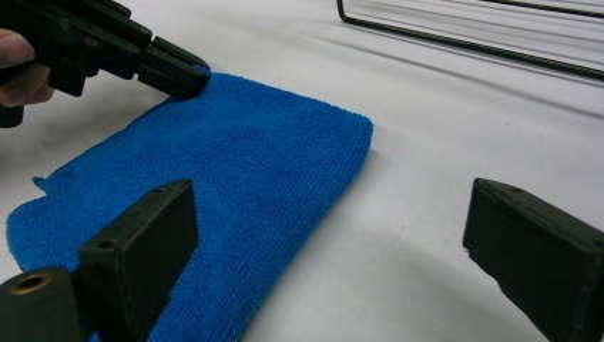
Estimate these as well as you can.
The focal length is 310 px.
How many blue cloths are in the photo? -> There is one blue cloth.
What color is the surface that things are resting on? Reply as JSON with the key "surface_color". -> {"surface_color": "white"}
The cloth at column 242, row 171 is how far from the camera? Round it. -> Around 16 centimetres.
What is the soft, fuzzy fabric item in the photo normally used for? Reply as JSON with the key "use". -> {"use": "wiping, cleaning or drying things"}
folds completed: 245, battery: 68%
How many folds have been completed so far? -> So far, 245 folds have been completed.
